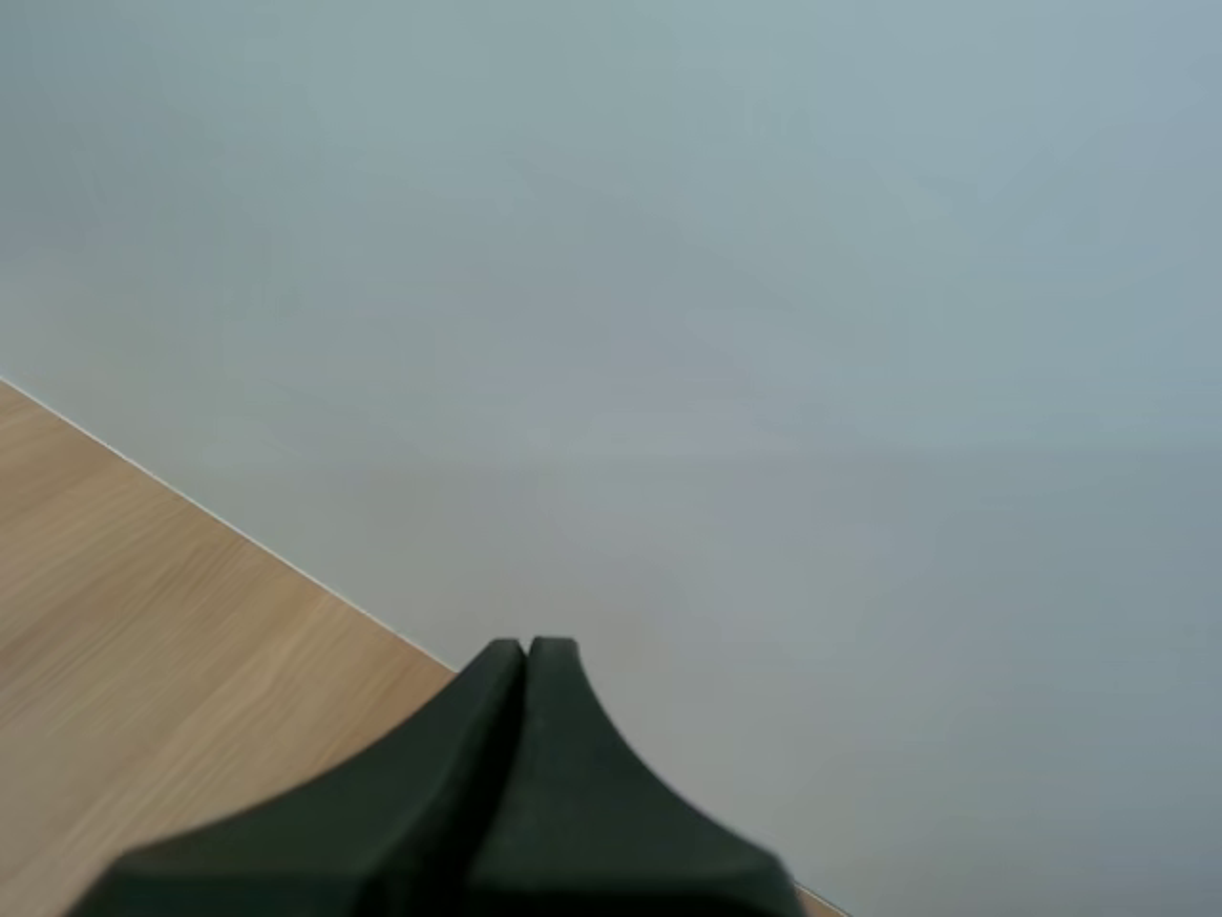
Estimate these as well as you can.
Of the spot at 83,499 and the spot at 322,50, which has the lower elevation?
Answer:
spot at 83,499
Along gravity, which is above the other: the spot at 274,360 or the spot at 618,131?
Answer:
spot at 618,131
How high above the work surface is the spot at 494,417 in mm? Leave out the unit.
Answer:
234
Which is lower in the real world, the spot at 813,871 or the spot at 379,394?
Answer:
spot at 813,871
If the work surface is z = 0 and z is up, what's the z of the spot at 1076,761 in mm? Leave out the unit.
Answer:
236
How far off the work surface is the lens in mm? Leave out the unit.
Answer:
490
